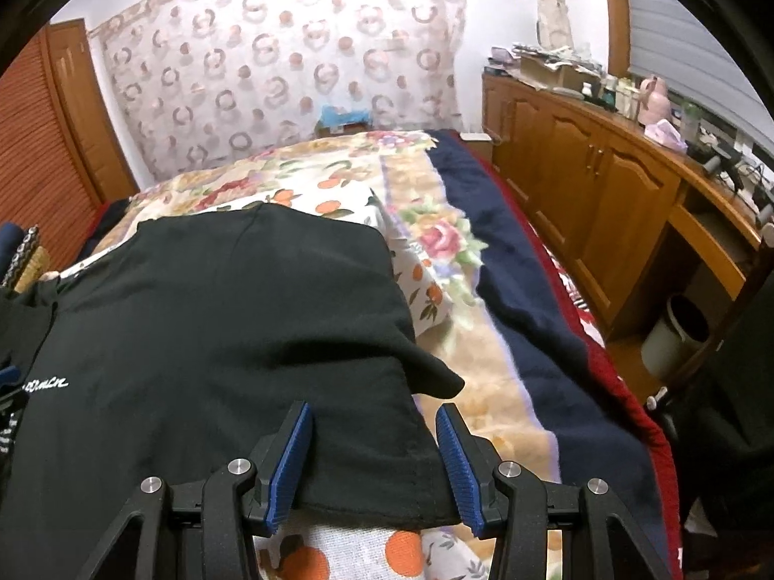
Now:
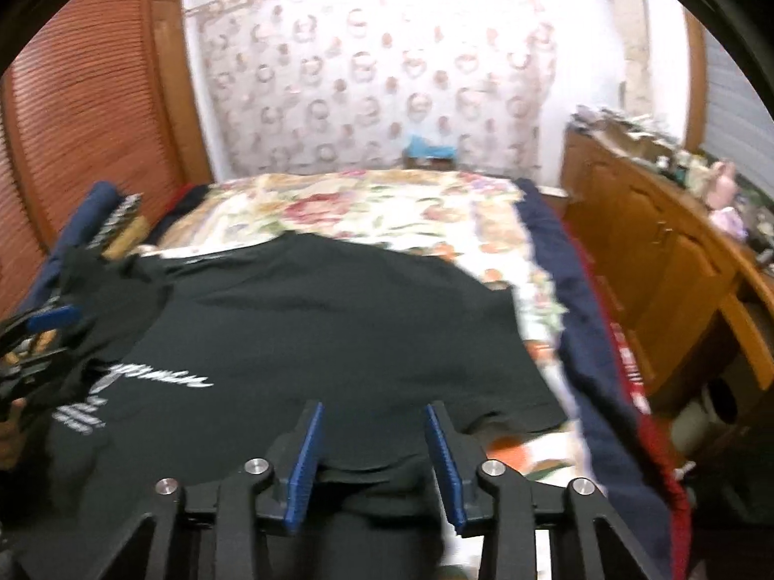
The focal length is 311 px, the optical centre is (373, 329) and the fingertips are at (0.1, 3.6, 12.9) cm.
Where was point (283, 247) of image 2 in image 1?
[135, 239]
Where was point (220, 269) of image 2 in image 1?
[91, 275]
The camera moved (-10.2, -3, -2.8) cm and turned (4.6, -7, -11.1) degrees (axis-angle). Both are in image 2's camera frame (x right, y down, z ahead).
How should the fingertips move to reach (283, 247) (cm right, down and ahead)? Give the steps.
Same point in image 1: (135, 239)
Lens distortion: too large to triangulate
Depth ≈ 30.6 cm
Right of the camera ≈ -9.3 cm
Down from the camera ≈ -8.6 cm
From the fingertips = (right, down, depth) - fingertips = (-9.3, -8.6, 30.6) - (0.1, 3.6, 12.9) = (-9.4, -12.2, 17.7) cm
Between the fingers? no
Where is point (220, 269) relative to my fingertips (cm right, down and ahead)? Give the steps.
Same point in image 1: (91, 275)
Lens distortion: too large to triangulate
Depth ≈ 30.6 cm
Right of the camera ≈ -16.8 cm
Down from the camera ≈ -6.6 cm
From the fingertips = (right, down, depth) - fingertips = (-16.8, -6.6, 30.6) - (0.1, 3.6, 12.9) = (-16.9, -10.2, 17.7) cm
Between the fingers? no
